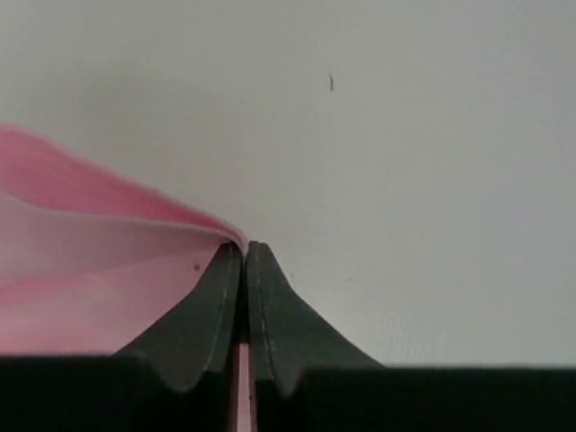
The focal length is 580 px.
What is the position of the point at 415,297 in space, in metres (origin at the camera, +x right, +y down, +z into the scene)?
(0.090, 0.058, 0.420)

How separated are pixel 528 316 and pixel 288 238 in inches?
7.55

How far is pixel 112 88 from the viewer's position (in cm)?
38.3

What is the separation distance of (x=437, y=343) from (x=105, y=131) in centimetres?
27.6

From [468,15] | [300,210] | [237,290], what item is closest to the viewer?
[237,290]

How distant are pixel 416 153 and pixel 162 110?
19.1 centimetres

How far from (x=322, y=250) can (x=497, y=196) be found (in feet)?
0.485

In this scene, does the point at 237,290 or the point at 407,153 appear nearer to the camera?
the point at 237,290

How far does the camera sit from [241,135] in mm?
402

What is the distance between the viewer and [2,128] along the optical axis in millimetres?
361

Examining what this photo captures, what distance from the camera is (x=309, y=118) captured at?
417mm

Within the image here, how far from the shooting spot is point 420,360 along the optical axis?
415 mm

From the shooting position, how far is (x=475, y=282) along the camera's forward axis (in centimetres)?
43.4

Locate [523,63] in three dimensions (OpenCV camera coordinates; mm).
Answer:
(192, -124, 474)

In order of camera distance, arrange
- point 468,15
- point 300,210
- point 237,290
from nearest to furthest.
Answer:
point 237,290 → point 300,210 → point 468,15

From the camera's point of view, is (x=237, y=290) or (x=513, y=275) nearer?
(x=237, y=290)

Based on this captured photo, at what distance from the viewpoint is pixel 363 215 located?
1.373 ft

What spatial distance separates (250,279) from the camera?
0.118m

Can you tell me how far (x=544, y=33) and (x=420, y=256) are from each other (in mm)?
224

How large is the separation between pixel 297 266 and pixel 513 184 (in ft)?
0.611

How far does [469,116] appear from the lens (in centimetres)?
45.3

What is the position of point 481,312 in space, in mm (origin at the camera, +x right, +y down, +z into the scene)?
(141, 70, 432)
